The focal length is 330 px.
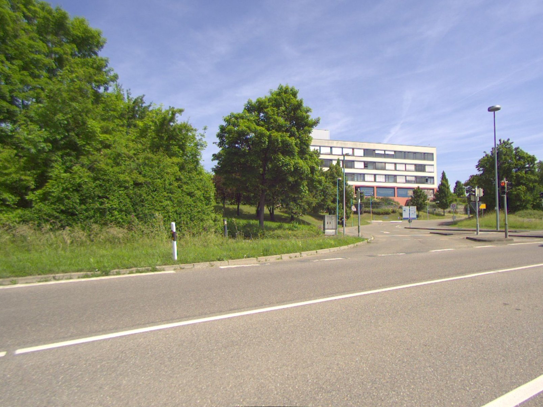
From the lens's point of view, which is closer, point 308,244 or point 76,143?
point 308,244

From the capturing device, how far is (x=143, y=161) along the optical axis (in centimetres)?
1561

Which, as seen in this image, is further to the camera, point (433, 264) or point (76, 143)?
point (76, 143)

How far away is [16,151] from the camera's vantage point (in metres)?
15.0

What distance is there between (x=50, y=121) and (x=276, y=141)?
11.0 metres

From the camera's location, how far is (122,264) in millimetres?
7955

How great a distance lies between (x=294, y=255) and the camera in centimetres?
1071

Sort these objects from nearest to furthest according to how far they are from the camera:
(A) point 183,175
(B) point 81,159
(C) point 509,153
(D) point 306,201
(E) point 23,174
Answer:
(E) point 23,174 < (B) point 81,159 < (A) point 183,175 < (D) point 306,201 < (C) point 509,153

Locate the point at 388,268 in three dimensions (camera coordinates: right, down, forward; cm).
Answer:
(290, 156, 829)

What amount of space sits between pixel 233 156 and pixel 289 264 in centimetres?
1181

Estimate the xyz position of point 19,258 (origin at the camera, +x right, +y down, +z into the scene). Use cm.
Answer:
(-566, 120, 752)

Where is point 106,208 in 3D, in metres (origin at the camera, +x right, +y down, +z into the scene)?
(-7.11, 0.19, 14.41)

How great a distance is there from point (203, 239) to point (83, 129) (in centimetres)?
859

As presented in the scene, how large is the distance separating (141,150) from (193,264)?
1164 centimetres

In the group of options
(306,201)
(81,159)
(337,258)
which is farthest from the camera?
(306,201)

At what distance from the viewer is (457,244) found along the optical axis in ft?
47.3

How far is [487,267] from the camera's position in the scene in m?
8.40

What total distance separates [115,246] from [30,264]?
2.86 metres

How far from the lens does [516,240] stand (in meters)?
15.7

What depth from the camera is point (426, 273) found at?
24.9ft

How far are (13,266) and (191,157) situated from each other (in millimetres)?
11015

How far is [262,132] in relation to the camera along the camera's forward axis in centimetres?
1920
